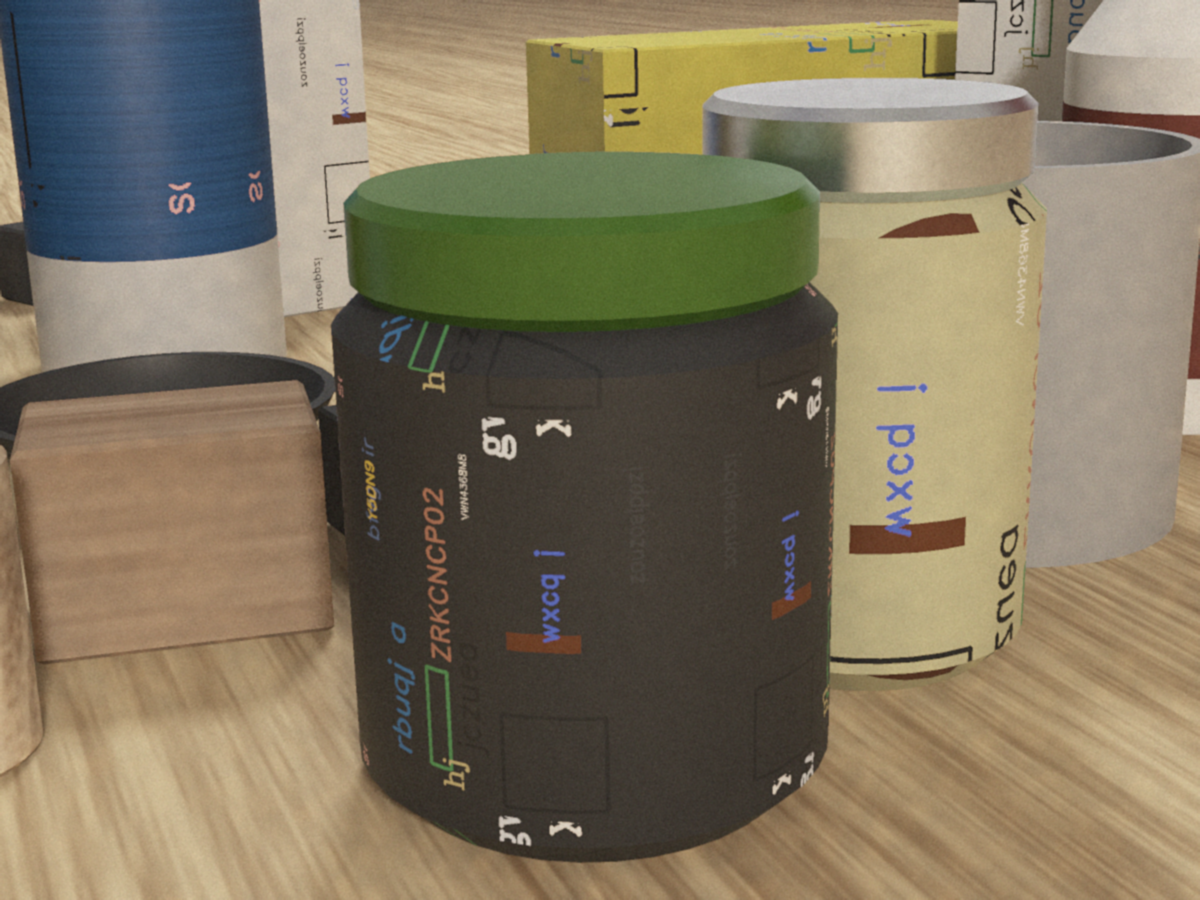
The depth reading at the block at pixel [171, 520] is 311 mm.
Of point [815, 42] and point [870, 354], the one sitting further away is point [815, 42].
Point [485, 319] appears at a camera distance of 219 mm.
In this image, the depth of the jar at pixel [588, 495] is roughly 220 mm.
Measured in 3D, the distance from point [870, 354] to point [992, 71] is 277 mm.
